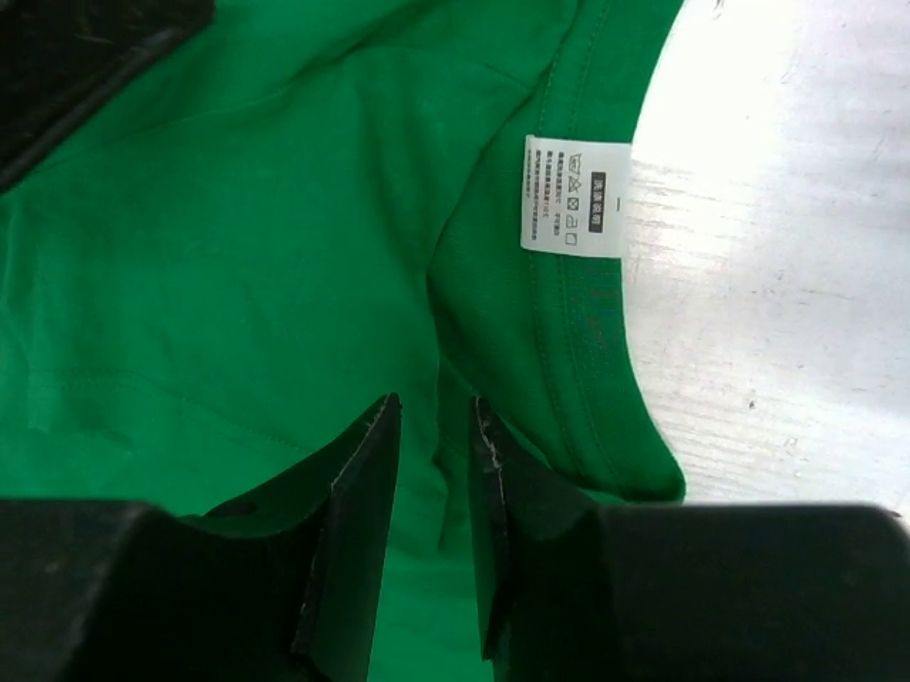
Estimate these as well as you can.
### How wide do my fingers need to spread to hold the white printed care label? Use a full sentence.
The estimated width of the white printed care label is 2.8cm.

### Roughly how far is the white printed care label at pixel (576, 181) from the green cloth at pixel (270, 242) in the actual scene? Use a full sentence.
The direct distance between the white printed care label at pixel (576, 181) and the green cloth at pixel (270, 242) works out to 9.7cm.

